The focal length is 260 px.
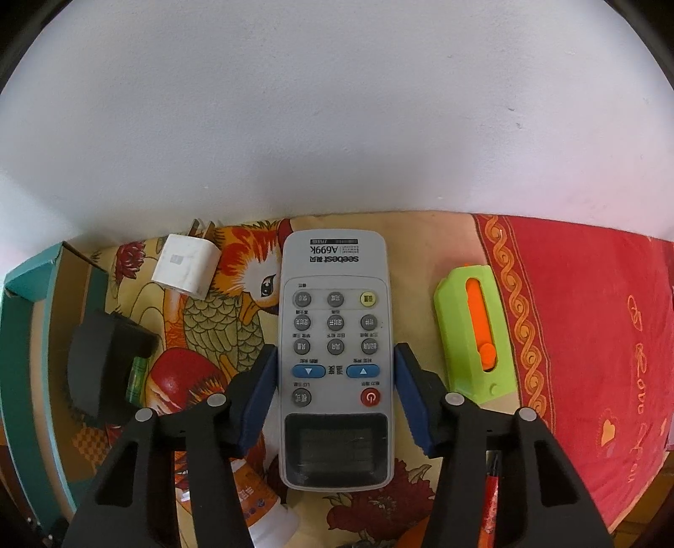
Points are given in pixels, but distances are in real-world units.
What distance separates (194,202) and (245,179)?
1.32 inches

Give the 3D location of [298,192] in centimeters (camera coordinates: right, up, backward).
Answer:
(-1.9, 4.4, -11.9)

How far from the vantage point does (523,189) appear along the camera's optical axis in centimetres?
11.6

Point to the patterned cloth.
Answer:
(421, 236)

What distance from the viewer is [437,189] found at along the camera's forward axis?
120 millimetres

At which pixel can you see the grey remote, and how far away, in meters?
(335, 337), 0.109 meters

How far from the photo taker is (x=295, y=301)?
4.47 inches

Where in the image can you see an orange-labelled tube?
[261,506]

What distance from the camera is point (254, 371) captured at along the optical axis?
9.2 centimetres

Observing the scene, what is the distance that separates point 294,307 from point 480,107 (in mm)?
116

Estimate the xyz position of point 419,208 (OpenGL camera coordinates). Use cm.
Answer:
(4.5, 4.1, -13.6)

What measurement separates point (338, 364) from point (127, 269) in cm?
14.3

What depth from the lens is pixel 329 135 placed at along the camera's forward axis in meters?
0.090

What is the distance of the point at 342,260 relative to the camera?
0.391ft

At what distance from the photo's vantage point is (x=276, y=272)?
0.126m

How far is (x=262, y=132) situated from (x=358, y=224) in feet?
0.227

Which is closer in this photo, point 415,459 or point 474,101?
point 474,101

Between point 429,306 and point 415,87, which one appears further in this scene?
point 429,306

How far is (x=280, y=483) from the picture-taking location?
0.093 metres
